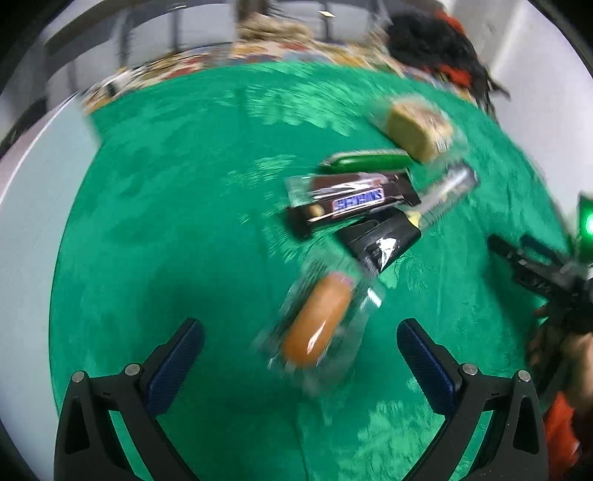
Tell me the distance from the viewpoint to point 244,193.
1) 64.1 centimetres 2) 18.2 centimetres 3) 42.1 centimetres 4) 27.7 centimetres
Answer:
2
From where this photo was taken, how far away is point 405,109?
1) 36.3 centimetres 2) 65.8 centimetres 3) 20.0 centimetres
Answer:
3
Can you tell me whether point 229,444 or point 115,219 is closer to the camera?
1) point 229,444 2) point 115,219
Answer:
1
Depth-wise, point 483,150 or point 349,294: which comes first?
1) point 349,294 2) point 483,150
Answer:
1
what is distance of point 306,96 to the camera
1) 16.7 centimetres 2) 26.9 centimetres
Answer:
2
how far point 349,294 from point 115,219
1) 21.1 centimetres 2) 14.0 centimetres 3) 31.9 centimetres 4) 9.3 centimetres
Answer:
1
